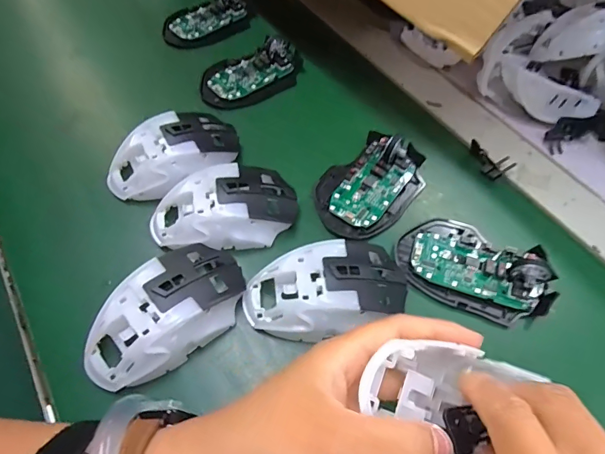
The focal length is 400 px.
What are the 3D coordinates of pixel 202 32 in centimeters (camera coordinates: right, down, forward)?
(-11.3, -22.1, 45.6)

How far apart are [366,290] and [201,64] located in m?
0.319

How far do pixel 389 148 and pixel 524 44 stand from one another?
0.217 metres

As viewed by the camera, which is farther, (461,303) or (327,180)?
(327,180)

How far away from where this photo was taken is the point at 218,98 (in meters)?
0.403

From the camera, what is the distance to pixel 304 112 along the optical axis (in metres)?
0.412

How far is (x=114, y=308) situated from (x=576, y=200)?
0.382m

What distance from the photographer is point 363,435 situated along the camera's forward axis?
155 millimetres

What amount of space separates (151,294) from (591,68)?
0.446 m

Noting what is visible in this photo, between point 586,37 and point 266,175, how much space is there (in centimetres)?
32.3

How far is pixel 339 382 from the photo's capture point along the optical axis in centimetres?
18.3

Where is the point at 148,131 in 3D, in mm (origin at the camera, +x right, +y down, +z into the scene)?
(-129, -80, 337)

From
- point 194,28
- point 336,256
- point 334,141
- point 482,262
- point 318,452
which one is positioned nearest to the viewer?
point 318,452

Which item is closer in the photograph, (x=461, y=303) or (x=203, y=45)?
(x=461, y=303)

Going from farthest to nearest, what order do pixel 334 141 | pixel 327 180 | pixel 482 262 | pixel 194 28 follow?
1. pixel 194 28
2. pixel 334 141
3. pixel 327 180
4. pixel 482 262

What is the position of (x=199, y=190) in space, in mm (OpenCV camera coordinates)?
(-79, -28, 308)

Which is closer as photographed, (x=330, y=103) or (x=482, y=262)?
(x=482, y=262)

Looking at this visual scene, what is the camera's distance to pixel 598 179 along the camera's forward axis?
373mm

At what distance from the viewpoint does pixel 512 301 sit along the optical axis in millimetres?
295

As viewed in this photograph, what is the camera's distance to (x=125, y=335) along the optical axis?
0.256 meters

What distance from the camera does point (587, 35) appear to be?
371mm

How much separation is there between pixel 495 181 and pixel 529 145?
0.200 ft

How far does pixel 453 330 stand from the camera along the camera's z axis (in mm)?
198
